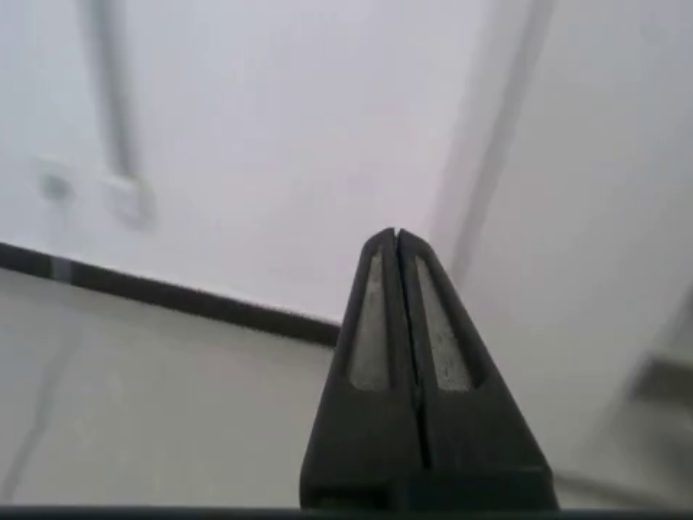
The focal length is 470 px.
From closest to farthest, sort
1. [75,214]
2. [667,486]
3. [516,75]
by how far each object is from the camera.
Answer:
[516,75], [667,486], [75,214]

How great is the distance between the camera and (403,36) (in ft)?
1.734

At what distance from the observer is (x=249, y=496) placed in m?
0.630

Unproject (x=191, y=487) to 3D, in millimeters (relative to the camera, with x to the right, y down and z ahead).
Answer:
(-211, 309, 631)

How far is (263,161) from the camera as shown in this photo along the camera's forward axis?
64.4 centimetres

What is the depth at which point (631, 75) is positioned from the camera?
0.303m

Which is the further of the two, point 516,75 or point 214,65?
point 214,65

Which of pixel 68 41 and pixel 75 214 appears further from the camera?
pixel 75 214

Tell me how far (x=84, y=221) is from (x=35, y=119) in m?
0.168

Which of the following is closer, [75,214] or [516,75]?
[516,75]

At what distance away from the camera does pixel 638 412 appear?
2.129 ft

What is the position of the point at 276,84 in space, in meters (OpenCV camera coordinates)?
(-0.087, -0.218, 0.585)

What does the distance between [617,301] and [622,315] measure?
2.0 cm

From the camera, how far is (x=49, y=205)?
0.760 m

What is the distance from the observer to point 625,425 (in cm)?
63.4

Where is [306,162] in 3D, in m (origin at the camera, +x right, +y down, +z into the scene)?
(-0.054, -0.131, 0.633)

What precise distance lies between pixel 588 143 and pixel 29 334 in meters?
0.851

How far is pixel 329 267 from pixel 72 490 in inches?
18.07

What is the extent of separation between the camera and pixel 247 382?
74.9 centimetres

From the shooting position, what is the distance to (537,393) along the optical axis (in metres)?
0.499

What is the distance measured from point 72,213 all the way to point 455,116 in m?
0.615

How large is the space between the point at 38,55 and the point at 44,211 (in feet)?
0.844

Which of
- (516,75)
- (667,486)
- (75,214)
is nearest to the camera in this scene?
(516,75)
